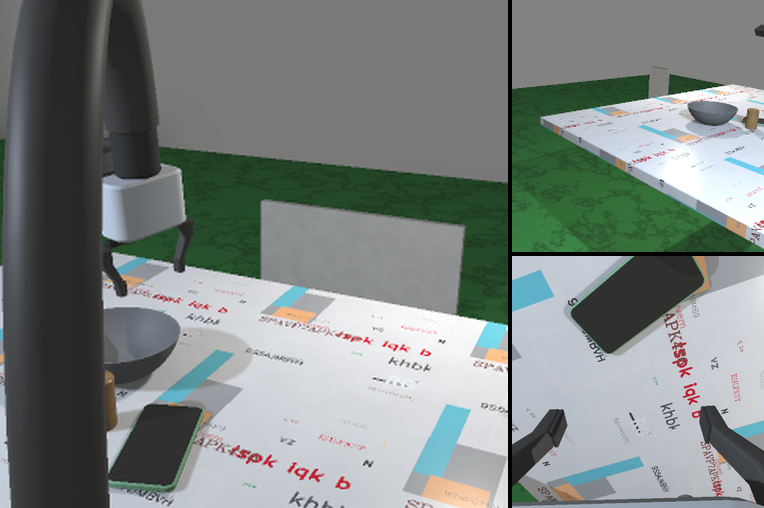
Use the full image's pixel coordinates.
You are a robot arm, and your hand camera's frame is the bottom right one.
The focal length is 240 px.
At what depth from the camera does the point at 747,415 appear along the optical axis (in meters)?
0.392

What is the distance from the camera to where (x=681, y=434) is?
1.349ft

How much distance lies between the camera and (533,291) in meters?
0.282

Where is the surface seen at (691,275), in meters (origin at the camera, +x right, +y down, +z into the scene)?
(0.062, -0.123, 0.267)

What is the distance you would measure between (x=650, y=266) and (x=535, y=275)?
130 mm

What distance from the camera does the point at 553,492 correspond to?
483mm

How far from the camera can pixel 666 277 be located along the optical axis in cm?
26.9

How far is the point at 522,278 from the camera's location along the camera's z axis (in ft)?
0.902

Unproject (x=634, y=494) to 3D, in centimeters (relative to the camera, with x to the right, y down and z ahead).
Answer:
(-0.5, 23.7, 49.7)

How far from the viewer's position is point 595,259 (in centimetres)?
26.5

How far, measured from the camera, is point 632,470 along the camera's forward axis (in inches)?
17.97

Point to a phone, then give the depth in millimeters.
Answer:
(635, 298), 280 millimeters

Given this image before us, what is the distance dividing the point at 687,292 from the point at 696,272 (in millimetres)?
24

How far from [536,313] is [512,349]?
2.45 inches
